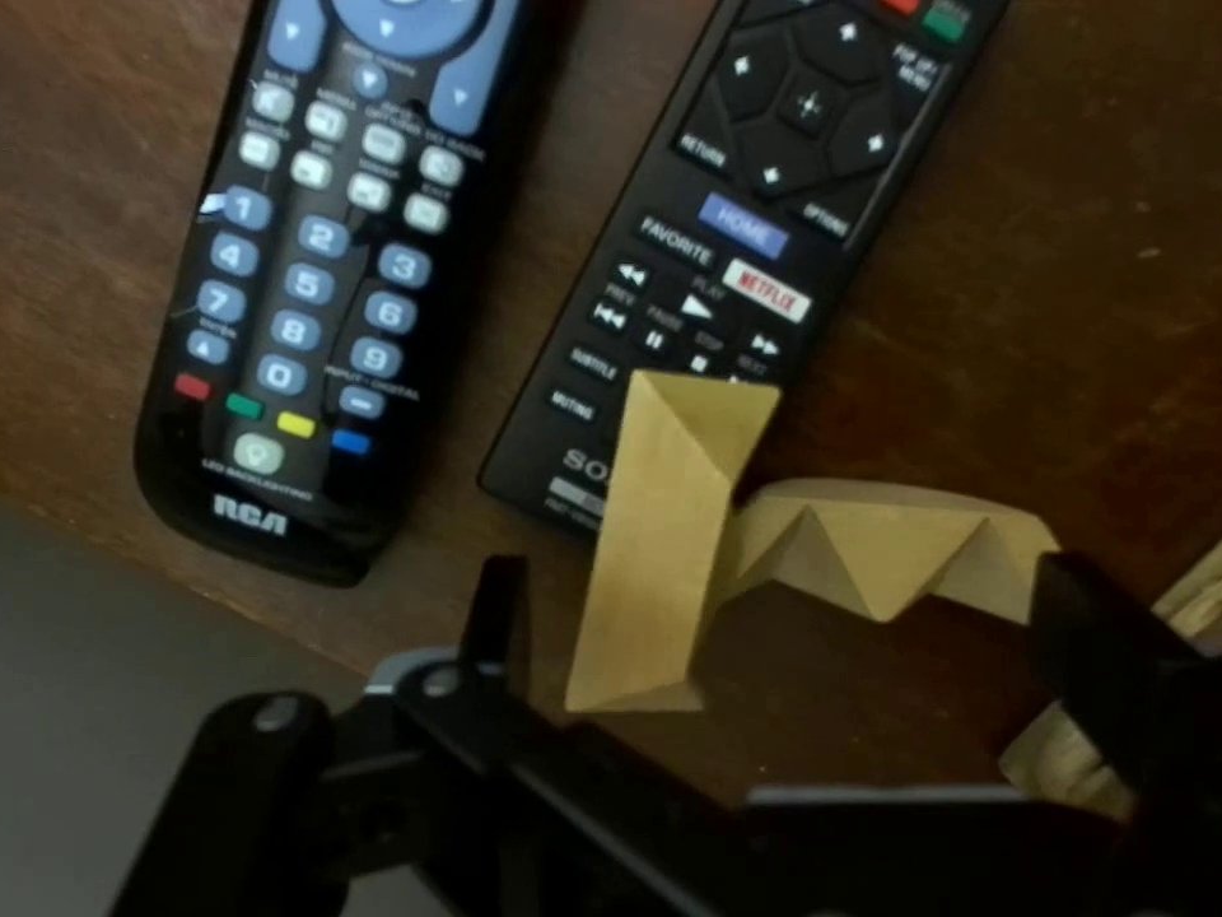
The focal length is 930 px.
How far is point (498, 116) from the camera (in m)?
0.160
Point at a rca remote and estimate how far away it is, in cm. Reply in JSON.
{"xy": [312, 255], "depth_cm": 16.1}
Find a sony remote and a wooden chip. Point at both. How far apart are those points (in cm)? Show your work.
Sony remote: pixel (742, 255), depth: about 17.0 cm
Wooden chip: pixel (661, 547), depth: about 15.9 cm
Difference in the image plane: about 5.4 cm
Depth difference = 17.0 - 15.9 = 1.1 cm
Straight-line distance = sqrt(difference in the image plane^2 + depth difference^2) = sqrt(5.4^2 + 1.1^2) = 5.5 cm
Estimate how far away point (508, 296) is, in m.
0.188
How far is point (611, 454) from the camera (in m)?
0.179
